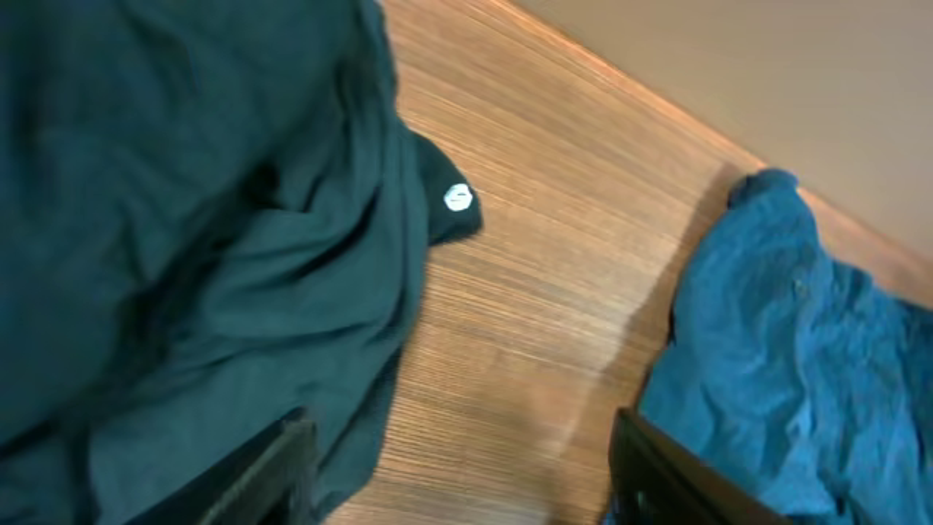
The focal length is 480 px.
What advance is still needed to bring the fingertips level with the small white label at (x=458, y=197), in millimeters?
Roughly 244 millimeters ahead of the tips.

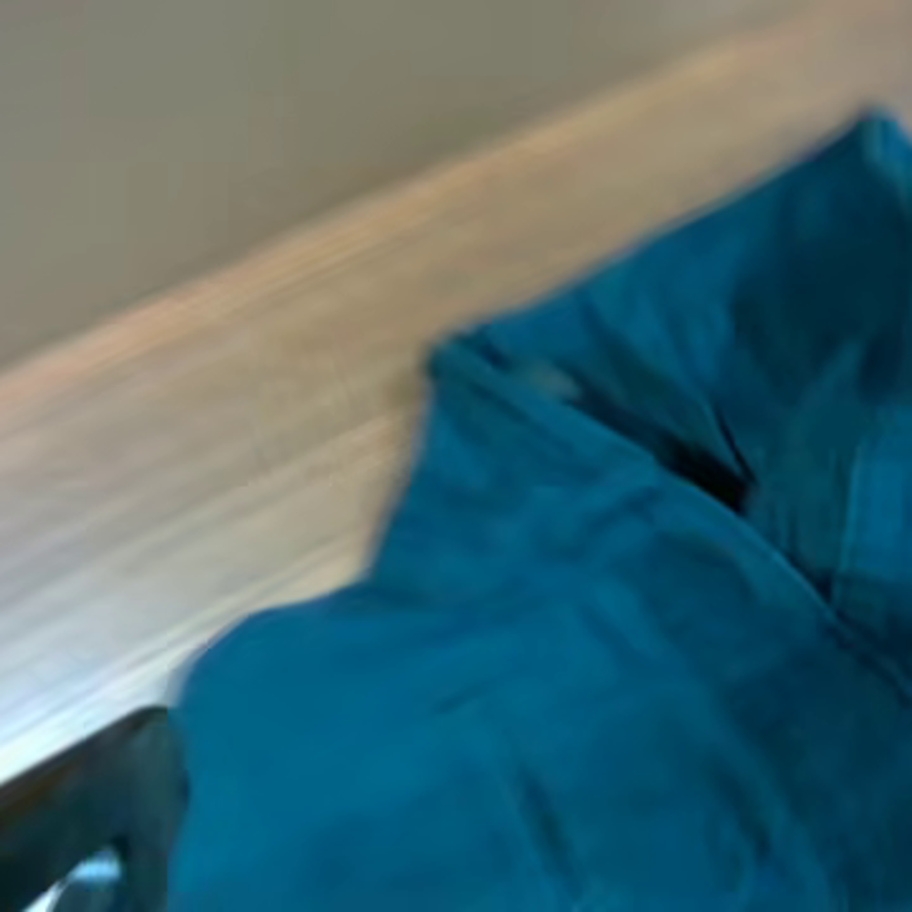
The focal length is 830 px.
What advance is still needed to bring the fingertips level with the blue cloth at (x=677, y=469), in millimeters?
Roughly 204 millimeters ahead of the tips.

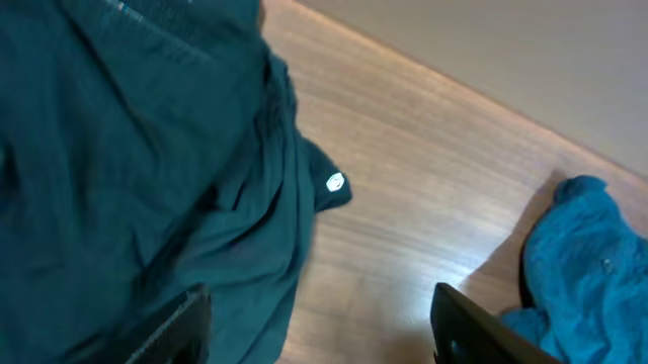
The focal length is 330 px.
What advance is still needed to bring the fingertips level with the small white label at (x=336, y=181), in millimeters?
Roughly 248 millimeters ahead of the tips.

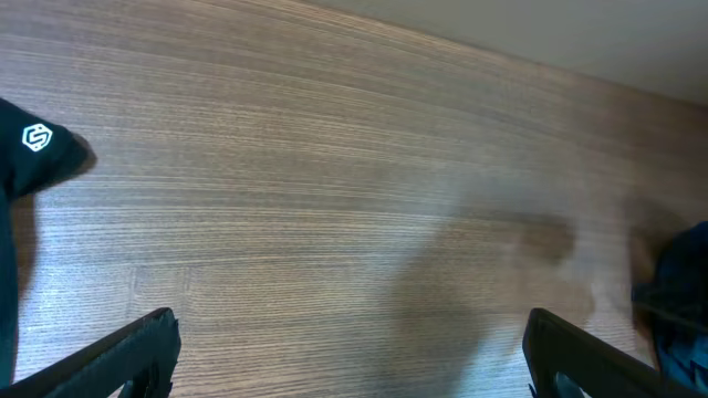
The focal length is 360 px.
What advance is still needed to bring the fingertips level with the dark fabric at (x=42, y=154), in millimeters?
Roughly 167 millimeters ahead of the tips.

